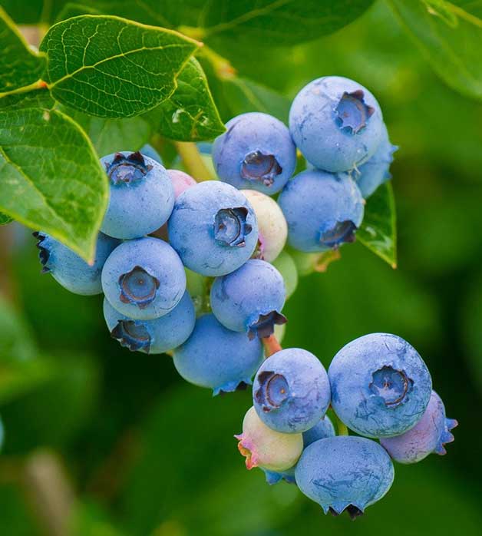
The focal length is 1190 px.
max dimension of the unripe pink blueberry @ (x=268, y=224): 1 centimeter
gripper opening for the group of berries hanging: 5 centimeters
